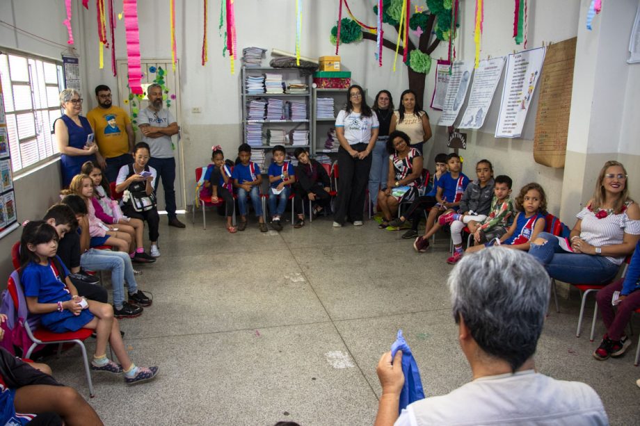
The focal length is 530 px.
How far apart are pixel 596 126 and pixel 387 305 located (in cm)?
216

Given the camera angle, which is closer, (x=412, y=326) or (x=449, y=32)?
(x=412, y=326)

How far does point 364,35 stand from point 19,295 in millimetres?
5990

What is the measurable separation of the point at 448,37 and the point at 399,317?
4.20m

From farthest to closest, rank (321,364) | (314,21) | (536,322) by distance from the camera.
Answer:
(314,21), (321,364), (536,322)

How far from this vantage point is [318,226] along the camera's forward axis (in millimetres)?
6680

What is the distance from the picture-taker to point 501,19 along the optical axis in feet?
18.2

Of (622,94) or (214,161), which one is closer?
(622,94)

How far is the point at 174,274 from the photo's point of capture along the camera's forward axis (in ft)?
16.0

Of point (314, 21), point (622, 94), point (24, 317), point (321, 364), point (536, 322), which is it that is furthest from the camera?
point (314, 21)

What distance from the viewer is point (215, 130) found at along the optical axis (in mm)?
7297

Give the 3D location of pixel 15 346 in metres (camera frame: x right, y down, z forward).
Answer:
(-1.62, 0.71, 2.82)

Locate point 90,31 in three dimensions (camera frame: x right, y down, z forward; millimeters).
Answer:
(-2874, -2276, 6629)

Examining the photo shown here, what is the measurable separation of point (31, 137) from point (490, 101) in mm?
4524

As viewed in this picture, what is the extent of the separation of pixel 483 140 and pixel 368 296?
2.65 m

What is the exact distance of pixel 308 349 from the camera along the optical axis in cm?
346

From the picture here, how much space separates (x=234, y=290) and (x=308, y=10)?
447 cm

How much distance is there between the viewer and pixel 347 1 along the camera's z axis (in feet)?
24.0

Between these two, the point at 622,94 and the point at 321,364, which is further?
the point at 622,94

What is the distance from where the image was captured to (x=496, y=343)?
120 cm

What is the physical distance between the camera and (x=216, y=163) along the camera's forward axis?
6.62 metres

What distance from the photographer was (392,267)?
5.12 m

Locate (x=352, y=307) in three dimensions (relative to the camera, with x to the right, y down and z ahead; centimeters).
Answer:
(25, 74, 415)
